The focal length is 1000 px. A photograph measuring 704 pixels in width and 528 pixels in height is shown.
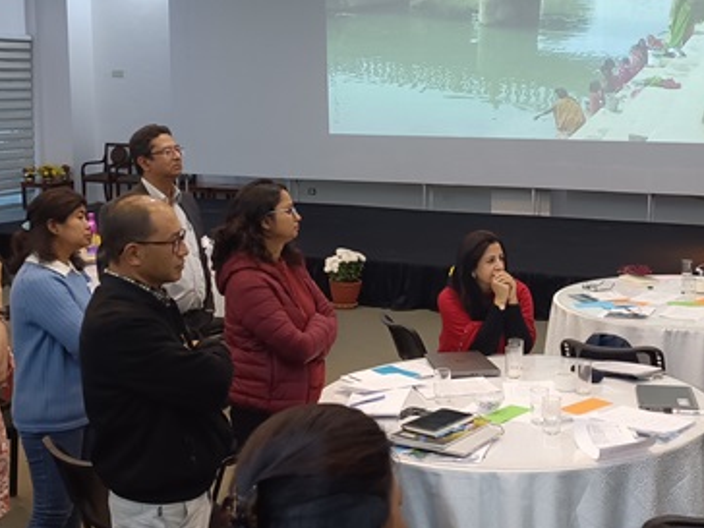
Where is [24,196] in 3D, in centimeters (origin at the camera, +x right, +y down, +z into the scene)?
(-373, -80, 1208)

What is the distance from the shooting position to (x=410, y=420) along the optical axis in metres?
2.98

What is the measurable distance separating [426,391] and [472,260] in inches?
33.3

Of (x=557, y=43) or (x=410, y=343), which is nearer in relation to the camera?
(x=410, y=343)

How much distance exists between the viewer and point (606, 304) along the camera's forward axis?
181 inches

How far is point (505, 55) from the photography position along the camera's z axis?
9621 mm

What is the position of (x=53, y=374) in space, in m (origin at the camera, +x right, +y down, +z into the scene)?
(-0.93, 0.34, 3.34)

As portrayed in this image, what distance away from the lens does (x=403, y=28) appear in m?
10.1

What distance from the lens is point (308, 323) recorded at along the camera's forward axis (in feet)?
11.3

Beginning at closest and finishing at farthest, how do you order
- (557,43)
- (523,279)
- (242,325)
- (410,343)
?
(242,325) < (410,343) < (523,279) < (557,43)

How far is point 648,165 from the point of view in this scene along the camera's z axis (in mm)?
9032

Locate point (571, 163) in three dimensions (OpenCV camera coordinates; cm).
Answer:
(212, -97, 941)

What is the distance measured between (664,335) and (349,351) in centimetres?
295

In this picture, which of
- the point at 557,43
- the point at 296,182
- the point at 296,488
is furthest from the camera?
the point at 296,182

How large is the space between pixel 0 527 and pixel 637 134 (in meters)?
6.62

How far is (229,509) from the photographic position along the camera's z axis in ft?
4.18

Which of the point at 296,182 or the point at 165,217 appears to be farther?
the point at 296,182

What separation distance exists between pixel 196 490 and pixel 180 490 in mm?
48

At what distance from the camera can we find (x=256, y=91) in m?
11.1

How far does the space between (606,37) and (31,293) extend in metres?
7.06

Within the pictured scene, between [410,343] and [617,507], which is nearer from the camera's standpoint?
[617,507]

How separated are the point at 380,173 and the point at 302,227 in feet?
4.08

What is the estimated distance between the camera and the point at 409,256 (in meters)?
8.19
